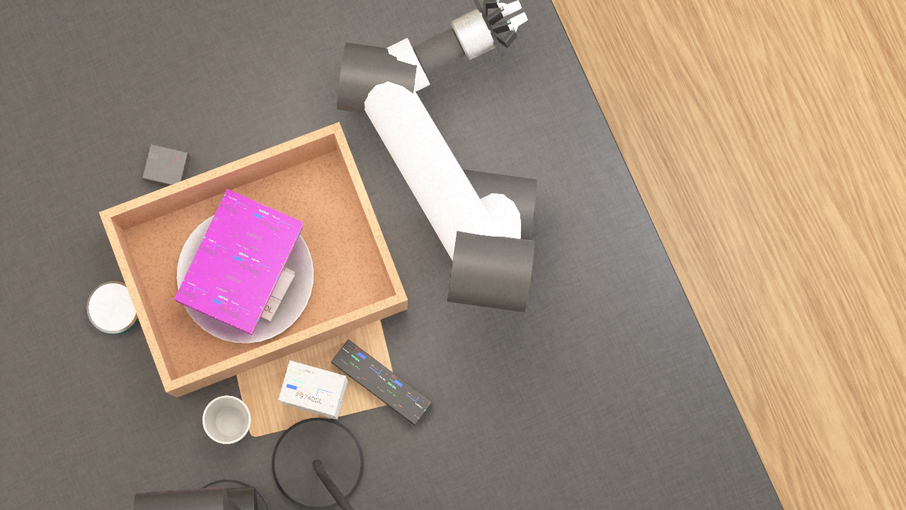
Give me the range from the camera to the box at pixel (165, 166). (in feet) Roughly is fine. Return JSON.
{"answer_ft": 12}
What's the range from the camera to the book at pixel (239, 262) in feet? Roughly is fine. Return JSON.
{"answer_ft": 11}
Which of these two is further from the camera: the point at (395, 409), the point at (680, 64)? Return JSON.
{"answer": "point at (680, 64)"}
